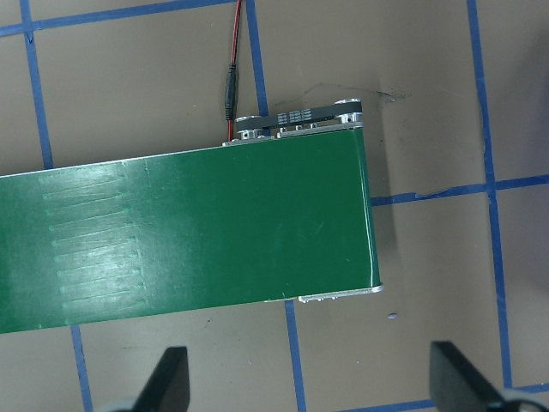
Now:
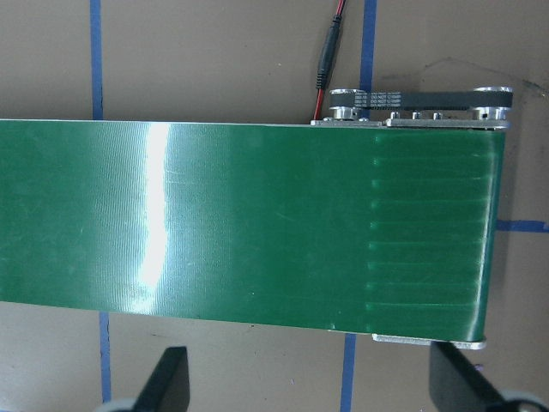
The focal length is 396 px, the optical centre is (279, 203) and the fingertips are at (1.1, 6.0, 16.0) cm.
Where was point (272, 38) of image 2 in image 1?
[185, 86]
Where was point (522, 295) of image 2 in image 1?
[413, 251]
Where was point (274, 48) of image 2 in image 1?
[188, 94]
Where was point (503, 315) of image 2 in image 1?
[403, 270]
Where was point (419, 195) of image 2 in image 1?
[312, 183]
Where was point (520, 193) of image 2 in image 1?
[393, 174]
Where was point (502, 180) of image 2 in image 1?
[368, 164]
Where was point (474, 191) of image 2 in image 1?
[350, 175]
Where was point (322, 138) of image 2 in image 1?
[233, 154]
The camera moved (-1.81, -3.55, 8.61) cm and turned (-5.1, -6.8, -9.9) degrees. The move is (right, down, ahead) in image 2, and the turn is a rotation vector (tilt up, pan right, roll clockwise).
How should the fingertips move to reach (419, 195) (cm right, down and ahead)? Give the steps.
Match in image 1: (312, 183)
Lens distortion: small
Corrected for the turn = (312, 183) rotated by (5.1, 6.8, 9.9) degrees = (366, 157)
Shift in x = 366 − 419 = -53 px
Pixels from centre = 366 − 279 = 87 px
Depth = (focal length × move right − pixels from centre × move ahead) / shift = (396 × (-1.81) − 87 × 8.61) / (-53) = (-716.76 − 749.07) / (-53) = -1465.83 / (-53) = 27.7 cm
Right of the camera = (x − centre x) × depth / focal length = (419 − 279) × 27.7 / 396 = 9.8 cm
Down from the camera = (y − centre y) × depth / focal length = (195 − 203) × 27.7 / 396 = -0.6 cm
Offset = (right, down, depth) − fingertips = (9.8, -0.6, 27.7) − (1.1, 6.0, 16.0) = (8.7, -6.6, 11.7) cm
Between the fingers? no
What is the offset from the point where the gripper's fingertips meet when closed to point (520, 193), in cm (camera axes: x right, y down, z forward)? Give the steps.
Match in image 1: (393, 174)
Lens distortion: small
Corrected for the turn = (393, 174) rotated by (5.1, 6.8, 9.9) degrees = (454, 162)
Shift in x = 454 − 520 = -66 px
Pixels from centre = 454 − 279 = 175 px
Depth = (focal length × move right − pixels from centre × move ahead) / shift = (396 × (-1.81) − 175 × 8.61) / (-66) = (-716.76 − 1506.75) / (-66) = -2223.51 / (-66) = 33.7 cm
Right of the camera = (x − centre x) × depth / focal length = (520 − 279) × 33.7 / 396 = 20.5 cm
Down from the camera = (y − centre y) × depth / focal length = (193 − 203) × 33.7 / 396 = -0.9 cm
Offset = (right, down, depth) − fingertips = (20.5, -0.9, 33.7) − (1.1, 6.0, 16.0) = (19.4, -6.9, 17.7) cm
Between the fingers? no
